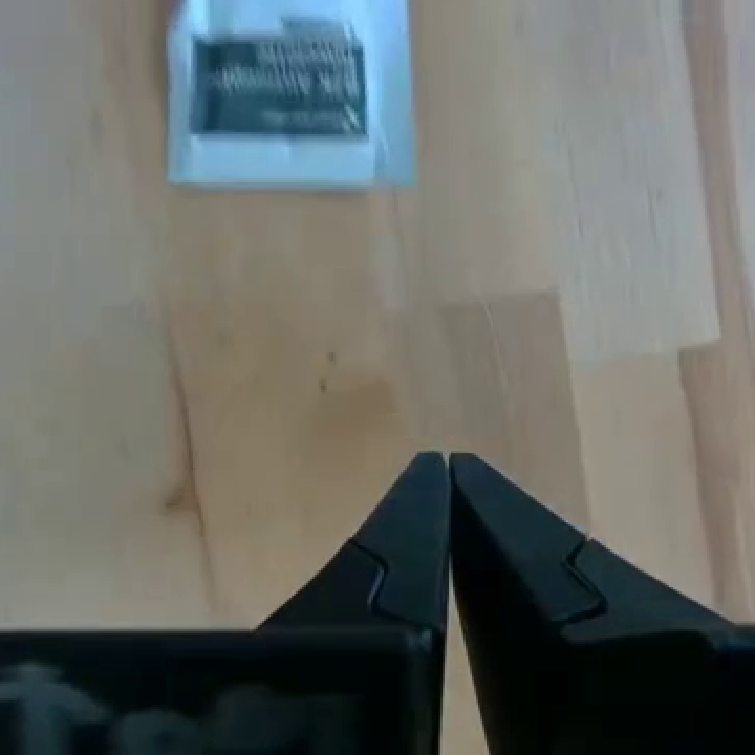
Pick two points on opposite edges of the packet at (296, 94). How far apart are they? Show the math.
Actual size ≈ 5.0 cm
Opposite edges: (170, 94), (410, 94)
Size in pixels = 410 - 170 = 240 px
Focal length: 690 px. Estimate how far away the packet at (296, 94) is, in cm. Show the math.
Depth = focal length × actual size / size in pixels = 690 × 5.0 / 240 = 14.4 cm
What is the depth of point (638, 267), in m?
0.17
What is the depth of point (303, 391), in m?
0.15
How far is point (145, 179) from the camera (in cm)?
13.8
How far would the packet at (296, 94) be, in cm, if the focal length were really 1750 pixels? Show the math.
Depth = focal length × actual size / size in pixels = 1750 × 5.0 / 240 = 36.5 cm
